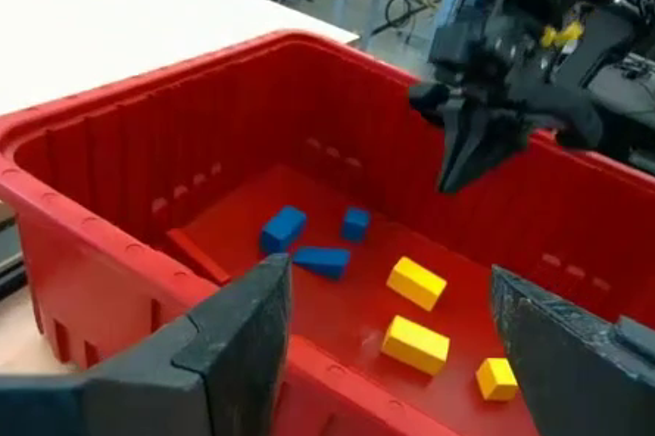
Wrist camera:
The distance from the camera to the yellow cube @ (x=493, y=373) is 46.8cm.
Of the blue cube @ (x=284, y=226) and the yellow block @ (x=412, y=343), the one sitting further away is the blue cube.
In the real world, the longest dimension of the yellow block @ (x=412, y=343) is about 6.2cm.
The yellow block @ (x=412, y=343) has a width of 4.0cm.
